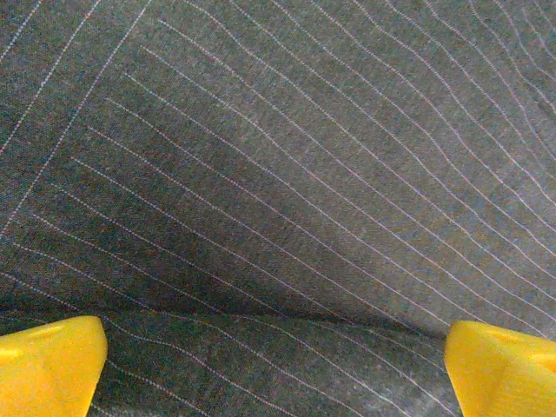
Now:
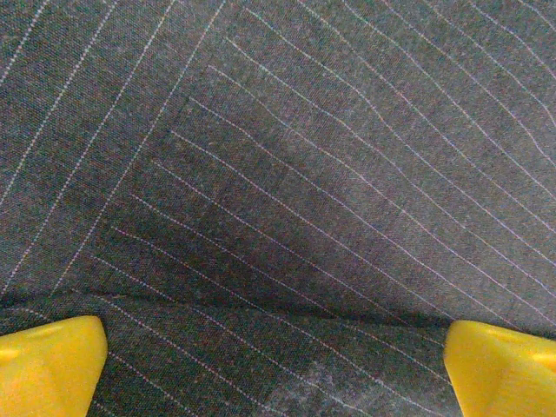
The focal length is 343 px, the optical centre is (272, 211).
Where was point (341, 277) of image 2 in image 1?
[242, 286]
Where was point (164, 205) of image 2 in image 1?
[67, 223]
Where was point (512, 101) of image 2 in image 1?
[400, 128]
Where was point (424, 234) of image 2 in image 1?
[321, 247]
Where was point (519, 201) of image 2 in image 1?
[412, 216]
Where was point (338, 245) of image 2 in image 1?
[237, 257]
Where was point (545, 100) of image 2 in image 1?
[429, 127]
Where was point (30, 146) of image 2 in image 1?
out of view
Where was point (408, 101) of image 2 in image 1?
[301, 128]
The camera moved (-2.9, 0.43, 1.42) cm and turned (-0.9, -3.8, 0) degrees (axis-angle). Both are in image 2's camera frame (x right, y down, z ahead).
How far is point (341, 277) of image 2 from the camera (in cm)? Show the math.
Match in image 1: (242, 286)
Lens distortion: small
With the camera's turn undone = (242, 286) rotated by (0.9, 3.8, 0) degrees = (265, 280)
Parallax in x = 265 - 341 = -76 px
Pixels from centre = 265 - 272 = -7 px
Depth = (focal length * move right - pixels from centre * move ahead) / parallax = (343 * (-2.9) - (-7) * 1.42) / (-76) = (-994.7 - (-9.94)) / (-76) = -984.76 / (-76) = 13.0 cm
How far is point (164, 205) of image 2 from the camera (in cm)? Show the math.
Match in image 1: (67, 223)
Lens distortion: small
With the camera's turn undone = (67, 223) rotated by (0.9, 3.8, 0) degrees = (97, 217)
Parallax in x = 97 - 164 = -67 px
Pixels from centre = 97 - 272 = -175 px
Depth = (focal length * move right - pixels from centre * move ahead) / parallax = (343 * (-2.9) - (-175) * 1.42) / (-67) = (-994.7 - (-248.5)) / (-67) = -746.2 / (-67) = 11.1 cm
